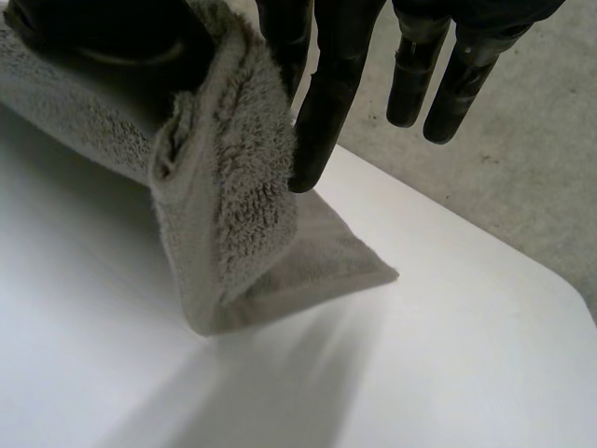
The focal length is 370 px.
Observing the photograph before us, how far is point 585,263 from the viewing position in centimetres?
60.2

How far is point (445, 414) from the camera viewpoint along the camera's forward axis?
0.294m

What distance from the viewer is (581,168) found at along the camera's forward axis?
22.19 inches

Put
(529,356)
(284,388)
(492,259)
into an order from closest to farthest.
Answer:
(284,388) → (529,356) → (492,259)

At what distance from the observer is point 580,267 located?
0.606 meters

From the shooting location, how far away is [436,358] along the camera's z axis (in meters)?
0.336

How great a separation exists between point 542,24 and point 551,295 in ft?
1.300

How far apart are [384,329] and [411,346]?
0.028 m

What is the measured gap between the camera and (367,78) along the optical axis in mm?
656

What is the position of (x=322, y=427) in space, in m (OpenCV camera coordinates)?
(0.018, 0.142, 0.250)

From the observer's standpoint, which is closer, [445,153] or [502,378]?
[502,378]

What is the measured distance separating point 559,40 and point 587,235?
305 millimetres

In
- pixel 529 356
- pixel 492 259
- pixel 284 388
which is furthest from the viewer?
pixel 492 259

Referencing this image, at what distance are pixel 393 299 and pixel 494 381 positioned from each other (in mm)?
117

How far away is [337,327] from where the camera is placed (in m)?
0.324

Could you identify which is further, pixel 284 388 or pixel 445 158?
pixel 445 158

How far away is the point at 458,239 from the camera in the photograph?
56.5 centimetres

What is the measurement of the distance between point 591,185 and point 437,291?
358 mm

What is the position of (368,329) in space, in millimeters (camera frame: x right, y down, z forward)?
(67, 99, 334)

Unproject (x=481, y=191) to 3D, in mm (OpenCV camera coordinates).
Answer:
(325, -51, 636)

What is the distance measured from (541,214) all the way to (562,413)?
363 mm

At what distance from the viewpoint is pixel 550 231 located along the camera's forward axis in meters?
0.609

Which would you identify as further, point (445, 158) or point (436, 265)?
point (445, 158)
